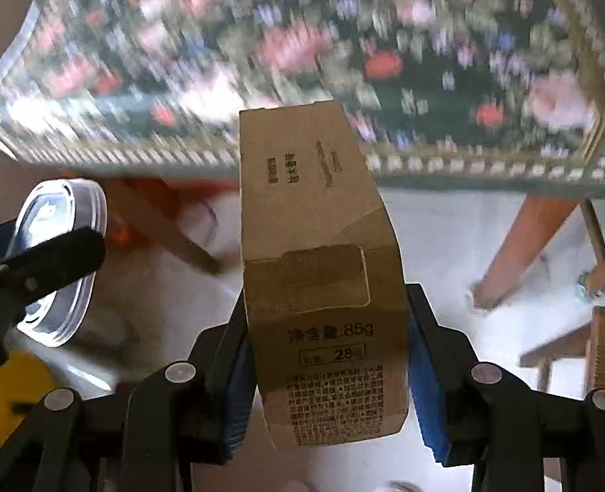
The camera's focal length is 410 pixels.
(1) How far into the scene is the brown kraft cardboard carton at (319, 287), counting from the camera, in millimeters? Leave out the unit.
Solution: 96
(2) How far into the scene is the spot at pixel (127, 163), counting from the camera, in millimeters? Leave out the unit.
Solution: 432
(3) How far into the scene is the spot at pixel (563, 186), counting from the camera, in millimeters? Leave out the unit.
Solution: 295
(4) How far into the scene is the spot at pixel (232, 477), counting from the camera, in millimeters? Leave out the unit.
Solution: 871
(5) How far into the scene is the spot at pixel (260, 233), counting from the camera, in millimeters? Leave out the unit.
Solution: 105
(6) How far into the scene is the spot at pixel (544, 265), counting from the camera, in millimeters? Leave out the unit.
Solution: 875
